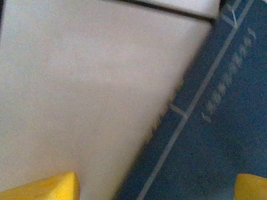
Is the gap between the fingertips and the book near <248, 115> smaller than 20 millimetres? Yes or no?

No.

